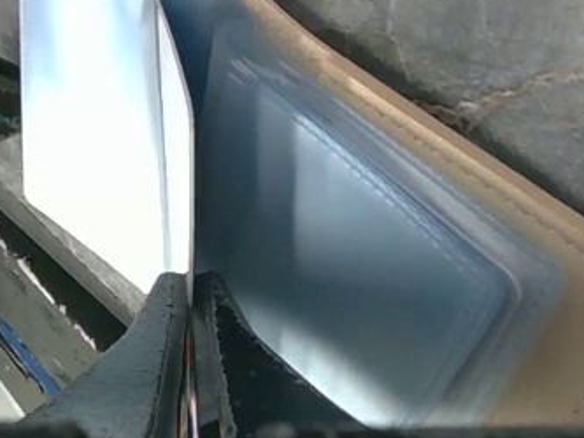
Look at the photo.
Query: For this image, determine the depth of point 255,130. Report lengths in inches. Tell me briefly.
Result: The camera sees point 255,130 at a depth of 5.2 inches.
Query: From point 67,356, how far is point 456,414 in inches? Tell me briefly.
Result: The straight-line distance between point 67,356 and point 456,414 is 8.3 inches.
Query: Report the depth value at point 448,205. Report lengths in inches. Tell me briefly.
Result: From the viewpoint of this photo, point 448,205 is 4.4 inches away.
